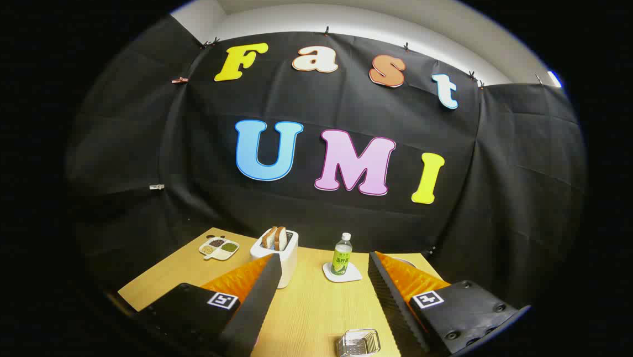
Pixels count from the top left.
The point at (196, 122) and the point at (410, 144): distance? Report lengths in inches. Tell me briefly. roughly 48.6 inches
Report the point-to-point distance between the point at (351, 166) and the point at (228, 299). Report lengths in inches. Tell me briefly. ~33.5 inches
How far from the camera would you say the point at (378, 97) is? Report lengths in inches. Answer in a sentence. I'd estimate 32.8 inches.
Guess how far the point at (351, 166) is from the lens. Report lengths in inches. Answer in a sentence. The camera is 34.4 inches from the point at (351, 166).
Compute the norm of the vector from the point at (343, 140) to the point at (378, 97). Report lengths in inches. Tell me briefly. Close to 13.6 inches.
